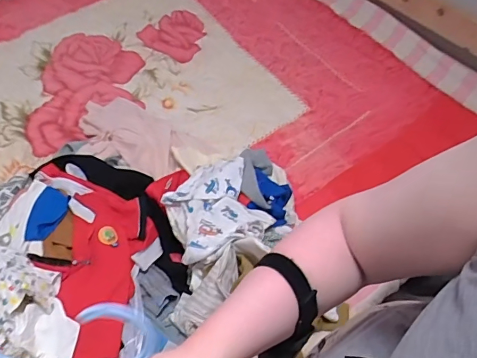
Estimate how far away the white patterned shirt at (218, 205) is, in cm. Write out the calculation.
Edges: (162, 203), (255, 169)
True size ≈ 23.7 cm
Size in the image = √((255 - 162)² + (203 - 169)²) = 99 px
Focal length ≈ 420 px
Depth = focal length · true size / size in the image = 420 · 23.7 / 99 = 100.5 cm
